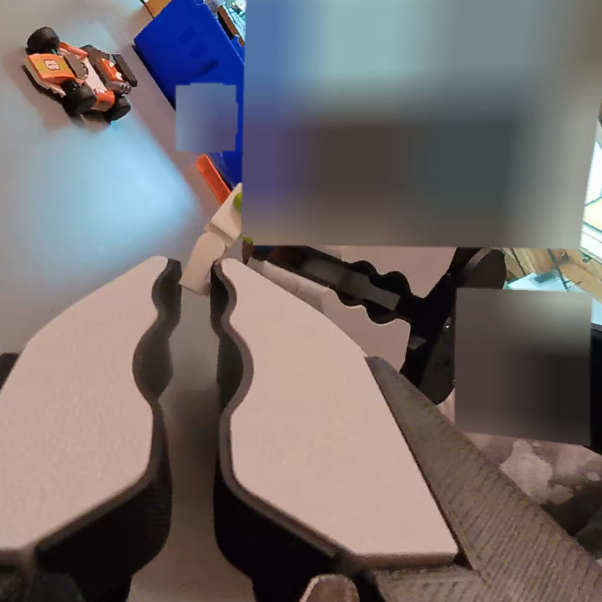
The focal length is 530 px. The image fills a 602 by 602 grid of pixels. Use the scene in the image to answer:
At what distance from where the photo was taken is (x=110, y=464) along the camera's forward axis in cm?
6.9

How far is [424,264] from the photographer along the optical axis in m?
0.196

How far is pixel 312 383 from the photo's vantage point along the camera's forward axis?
9.1 cm

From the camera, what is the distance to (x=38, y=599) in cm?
5.2

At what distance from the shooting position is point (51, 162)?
0.281 metres

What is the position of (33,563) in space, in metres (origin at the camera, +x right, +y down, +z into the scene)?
(-0.032, 0.031, 0.057)

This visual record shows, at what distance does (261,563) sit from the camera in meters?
0.072

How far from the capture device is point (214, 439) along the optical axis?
293 millimetres

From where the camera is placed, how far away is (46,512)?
6.2 cm

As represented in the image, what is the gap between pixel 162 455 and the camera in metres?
0.073
